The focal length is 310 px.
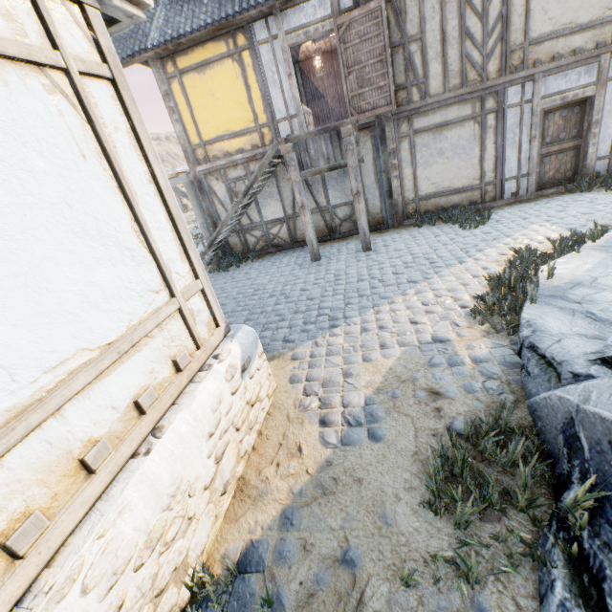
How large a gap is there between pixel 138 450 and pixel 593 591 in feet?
9.19

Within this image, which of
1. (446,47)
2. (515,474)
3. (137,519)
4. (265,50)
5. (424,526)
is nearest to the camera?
(137,519)

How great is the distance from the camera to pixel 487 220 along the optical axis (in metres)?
7.77

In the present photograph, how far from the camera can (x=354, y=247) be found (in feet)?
28.4

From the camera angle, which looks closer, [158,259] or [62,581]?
[62,581]

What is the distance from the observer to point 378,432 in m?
3.00

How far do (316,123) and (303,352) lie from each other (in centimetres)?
1201

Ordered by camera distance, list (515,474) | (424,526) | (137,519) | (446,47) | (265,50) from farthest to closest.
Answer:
(265,50) > (446,47) > (515,474) > (424,526) > (137,519)

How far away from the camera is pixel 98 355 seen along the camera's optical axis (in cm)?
203

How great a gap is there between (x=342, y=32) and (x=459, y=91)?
324 centimetres

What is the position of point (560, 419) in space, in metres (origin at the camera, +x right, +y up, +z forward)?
(1.90, -0.85, 2.29)

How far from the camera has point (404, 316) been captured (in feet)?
15.7

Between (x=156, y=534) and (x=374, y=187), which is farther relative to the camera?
(x=374, y=187)

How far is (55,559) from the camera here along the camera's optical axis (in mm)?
1597

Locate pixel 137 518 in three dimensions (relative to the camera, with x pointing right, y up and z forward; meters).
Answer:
(-1.02, -1.29, 1.85)

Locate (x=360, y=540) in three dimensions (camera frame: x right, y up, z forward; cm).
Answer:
(39, -170, 222)

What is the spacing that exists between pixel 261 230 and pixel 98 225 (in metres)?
8.11

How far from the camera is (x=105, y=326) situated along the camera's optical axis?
2102 millimetres

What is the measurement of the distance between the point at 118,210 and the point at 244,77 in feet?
26.1

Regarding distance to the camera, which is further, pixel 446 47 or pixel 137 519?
pixel 446 47

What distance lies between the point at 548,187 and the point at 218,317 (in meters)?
9.89

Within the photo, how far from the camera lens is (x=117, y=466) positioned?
2006mm

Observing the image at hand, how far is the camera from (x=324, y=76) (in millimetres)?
12266
